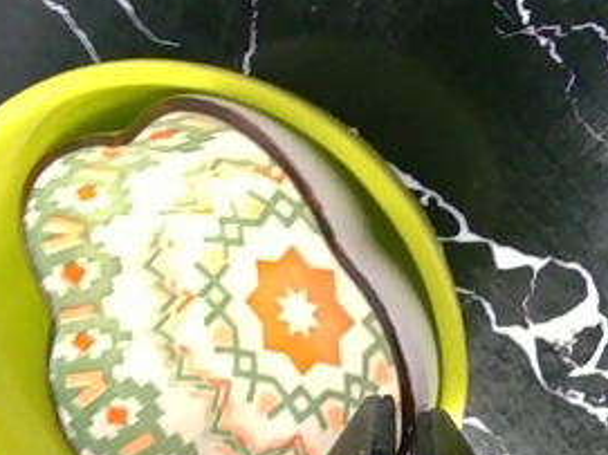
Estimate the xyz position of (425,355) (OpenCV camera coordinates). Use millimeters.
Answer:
(22, 23, 155)

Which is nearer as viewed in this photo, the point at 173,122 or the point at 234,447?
the point at 173,122

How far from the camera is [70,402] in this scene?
0.652 feet

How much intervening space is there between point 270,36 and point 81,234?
0.203 ft

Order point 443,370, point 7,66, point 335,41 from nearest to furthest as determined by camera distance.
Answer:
point 443,370, point 335,41, point 7,66

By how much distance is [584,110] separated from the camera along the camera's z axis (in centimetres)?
19.3

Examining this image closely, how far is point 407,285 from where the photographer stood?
0.516ft

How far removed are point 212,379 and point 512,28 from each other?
4.04 inches

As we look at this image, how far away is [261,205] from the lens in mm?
194

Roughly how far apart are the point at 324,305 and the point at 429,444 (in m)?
0.07

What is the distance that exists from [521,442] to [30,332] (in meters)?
0.12

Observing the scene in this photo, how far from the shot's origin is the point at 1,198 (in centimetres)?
18.4

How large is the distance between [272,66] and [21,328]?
8.1 centimetres

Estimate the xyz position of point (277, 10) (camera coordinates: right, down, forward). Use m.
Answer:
(-0.006, -0.049, 0.207)

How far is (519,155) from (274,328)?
68mm

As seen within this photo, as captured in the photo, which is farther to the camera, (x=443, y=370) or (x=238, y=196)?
(x=238, y=196)

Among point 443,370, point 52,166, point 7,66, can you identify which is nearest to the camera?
point 443,370

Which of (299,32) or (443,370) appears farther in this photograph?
(299,32)

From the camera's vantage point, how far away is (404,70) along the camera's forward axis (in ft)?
0.66

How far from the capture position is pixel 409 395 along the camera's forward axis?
14.6 cm

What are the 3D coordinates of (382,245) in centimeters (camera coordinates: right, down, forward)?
(1.4, 0.3, 15.7)

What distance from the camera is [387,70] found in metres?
0.20

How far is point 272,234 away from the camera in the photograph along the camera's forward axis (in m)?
0.20
